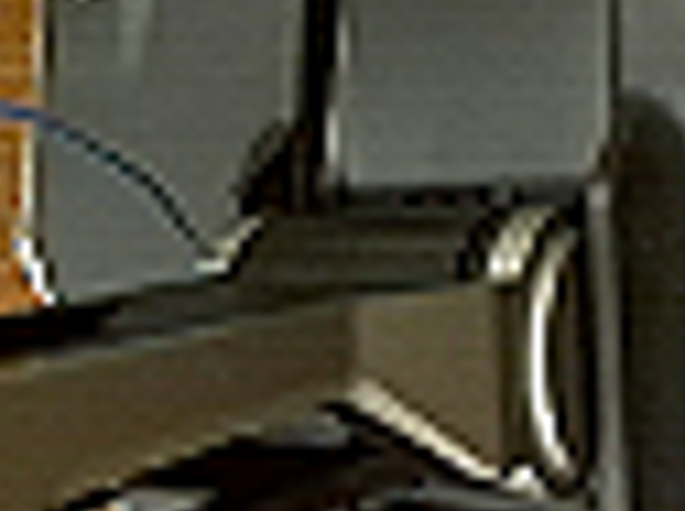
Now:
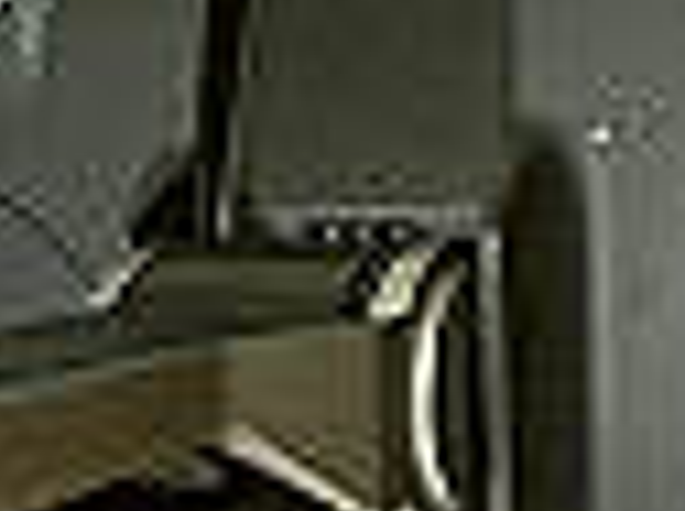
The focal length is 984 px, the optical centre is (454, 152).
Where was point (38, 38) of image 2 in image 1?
[138, 16]
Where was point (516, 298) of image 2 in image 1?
[627, 260]
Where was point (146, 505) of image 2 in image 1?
[262, 462]
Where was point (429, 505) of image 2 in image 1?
[546, 464]
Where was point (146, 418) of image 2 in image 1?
[281, 367]
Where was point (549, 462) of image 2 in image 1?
[660, 425]
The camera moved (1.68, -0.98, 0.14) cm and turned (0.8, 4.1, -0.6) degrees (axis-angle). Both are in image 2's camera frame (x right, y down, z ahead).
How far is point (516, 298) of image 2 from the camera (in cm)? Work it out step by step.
Same point in image 1: (627, 260)
Lens distortion: small
With the camera's turn undone = (627, 260) rotated by (-0.8, -4.1, 0.6) degrees = (554, 274)
Parallax in x = 554 - 516 = 38 px
Pixels from centre = 554 - 454 = 100 px
Depth = (focal length * move right - pixels from centre * move ahead) / parallax = (984 * 1.68 - 100 * 0.14) / 38 = (1653.12 - 14) / 38 = 1639.12 / 38 = 43.1 cm
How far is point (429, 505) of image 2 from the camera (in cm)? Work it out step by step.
Same point in image 1: (546, 464)
Lens distortion: small
With the camera's turn undone = (546, 464) rotated by (-0.8, -4.1, 0.6) degrees = (472, 478)
Parallax in x = 472 - 429 = 43 px
Pixels from centre = 472 - 454 = 18 px
Depth = (focal length * move right - pixels from centre * move ahead) / parallax = (984 * 1.68 - 18 * 0.14) / 43 = (1653.12 - 2.52) / 43 = 1650.6 / 43 = 38.4 cm
